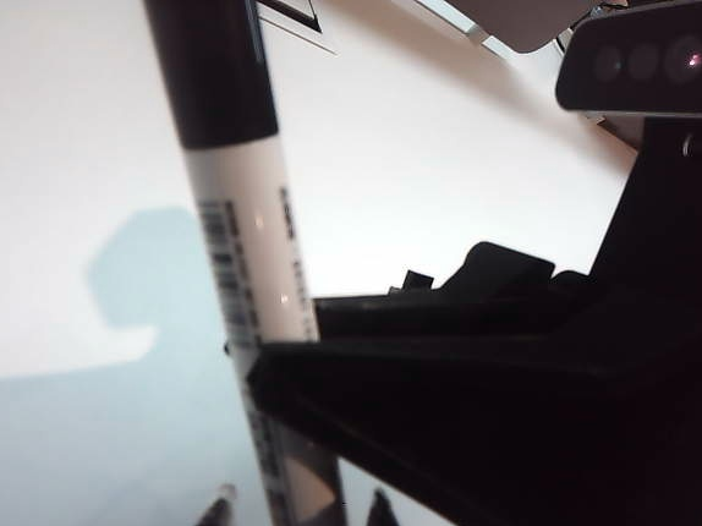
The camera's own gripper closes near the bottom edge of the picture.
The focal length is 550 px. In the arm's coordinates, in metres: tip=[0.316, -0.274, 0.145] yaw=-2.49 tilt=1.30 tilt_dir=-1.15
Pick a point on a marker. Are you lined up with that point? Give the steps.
Marker: at (208, 39)
Going straight down, the gripper lands at: (298, 517)
Offset right in the image ≈ -0.050 m
Offset up in the image ≈ 0.032 m
Image right, in the arm's axes = (cos(yaw), sin(yaw)) = (cos(-2.49), sin(-2.49)) = (-0.795, -0.606)
Image up, in the arm's axes = (-sin(yaw), cos(yaw)) = (0.606, -0.795)
Move = offset right × image right + offset up × image up = -0.050 × (-0.795, -0.606) + 0.032 × (0.606, -0.795) = (0.059, 0.005) m
Target = tip + move = (0.316, -0.274) + (0.059, 0.005) = (0.375, -0.269) m
Distance to move = √(0.059² + 0.005²) = 0.059 m
Lined up (within 0.02 m)? 0.059 ≥ 0.02, so no
